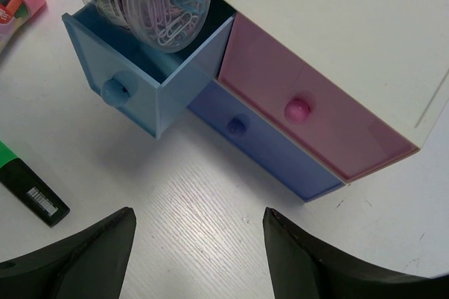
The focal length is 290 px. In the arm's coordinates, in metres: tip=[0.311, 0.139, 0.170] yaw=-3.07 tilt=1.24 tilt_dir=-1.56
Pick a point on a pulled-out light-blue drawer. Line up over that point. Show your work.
Pulled-out light-blue drawer: at (140, 89)
Going straight down, the gripper lands at: (177, 251)
Error right in the picture ~ -0.037 m
Error up in the picture ~ 0.084 m
Picture right, in the arm's axes = (cos(yaw), sin(yaw)) = (cos(-3.07), sin(-3.07)) = (-0.997, -0.072)
Picture up, in the arm's axes = (-sin(yaw), cos(yaw)) = (0.072, -0.997)
Move = error right * picture right + error up * picture up = -0.037 * (-0.997, -0.072) + 0.084 * (0.072, -0.997) = (0.043, -0.081) m
Goal = tip + move = (0.311, 0.139) + (0.043, -0.081) = (0.354, 0.058) m
Length of the move = sqrt(0.043**2 + (-0.081)**2) = 0.092 m
Lined up already (within 0.02 m)? 0.092 >= 0.02, so no
